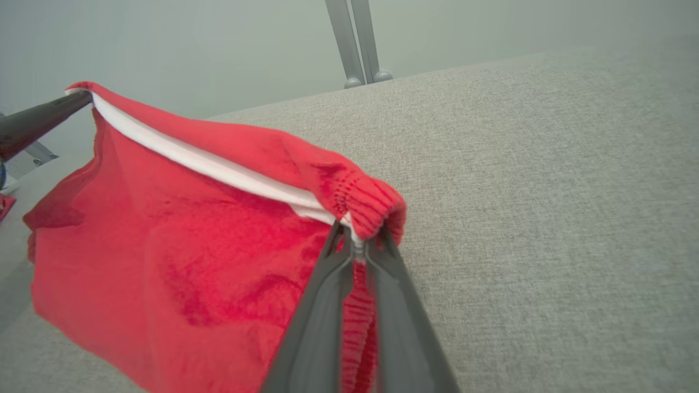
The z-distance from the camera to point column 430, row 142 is 20.1 cm.
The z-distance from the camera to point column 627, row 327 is 10.5 cm.
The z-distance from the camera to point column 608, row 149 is 16.2 cm.
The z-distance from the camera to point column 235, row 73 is 59.6 cm.
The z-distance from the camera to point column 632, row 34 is 46.4 cm.
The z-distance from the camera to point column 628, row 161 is 15.3 cm.
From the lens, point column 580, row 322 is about 11.1 cm away.
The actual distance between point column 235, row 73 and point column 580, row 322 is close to 68.2 cm.
